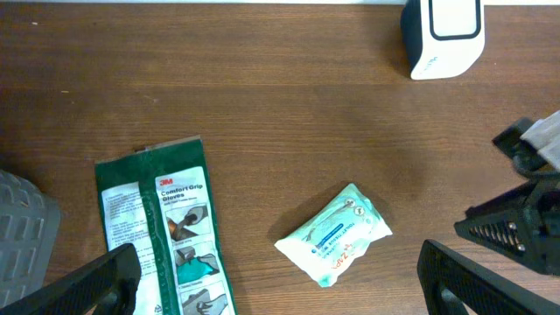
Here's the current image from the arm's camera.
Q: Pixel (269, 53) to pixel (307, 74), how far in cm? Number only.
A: 6.6
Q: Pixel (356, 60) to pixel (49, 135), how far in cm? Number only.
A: 44.7
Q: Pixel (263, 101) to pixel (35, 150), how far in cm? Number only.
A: 31.0
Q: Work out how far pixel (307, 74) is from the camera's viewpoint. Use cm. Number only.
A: 42.5
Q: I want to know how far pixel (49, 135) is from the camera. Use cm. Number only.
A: 37.6
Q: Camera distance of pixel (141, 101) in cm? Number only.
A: 39.7
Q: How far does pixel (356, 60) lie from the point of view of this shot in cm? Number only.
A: 43.6
